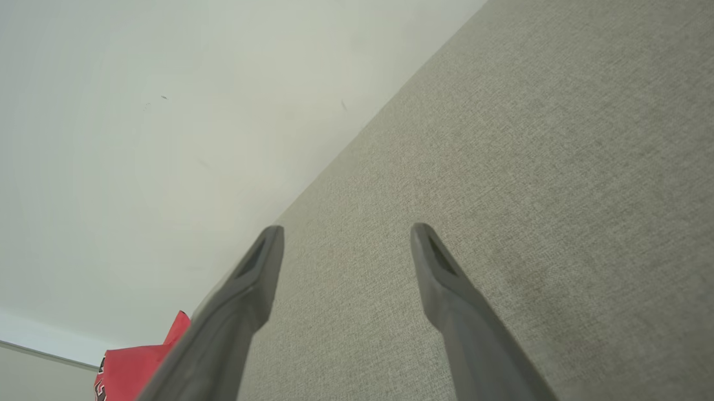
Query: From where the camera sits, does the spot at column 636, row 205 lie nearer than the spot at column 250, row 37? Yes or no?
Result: Yes.
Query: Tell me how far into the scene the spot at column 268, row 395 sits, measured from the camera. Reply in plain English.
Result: Depth: 25.3 centimetres.
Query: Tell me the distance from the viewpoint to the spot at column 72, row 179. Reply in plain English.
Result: It's roughly 64.2 centimetres from the lens.
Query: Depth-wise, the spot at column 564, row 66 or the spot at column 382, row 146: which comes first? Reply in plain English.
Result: It's the spot at column 564, row 66.
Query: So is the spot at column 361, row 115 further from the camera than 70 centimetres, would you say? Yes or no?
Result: No.
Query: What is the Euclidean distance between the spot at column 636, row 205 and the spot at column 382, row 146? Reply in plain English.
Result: Estimated: 23.0 centimetres.
